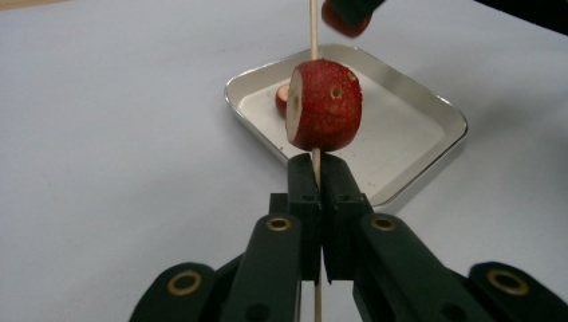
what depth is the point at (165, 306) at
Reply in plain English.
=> The camera sees the point at (165, 306) at a depth of 0.048 m.
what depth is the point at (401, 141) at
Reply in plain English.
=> The camera sees the point at (401, 141) at a depth of 0.226 m.
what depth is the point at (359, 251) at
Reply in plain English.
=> The camera sees the point at (359, 251) at a depth of 0.066 m.
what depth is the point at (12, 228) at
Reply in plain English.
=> The camera sees the point at (12, 228) at a depth of 0.156 m.
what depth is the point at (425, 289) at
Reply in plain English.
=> The camera sees the point at (425, 289) at a depth of 0.047 m.
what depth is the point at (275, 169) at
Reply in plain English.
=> The camera sees the point at (275, 169) at a depth of 0.199 m.
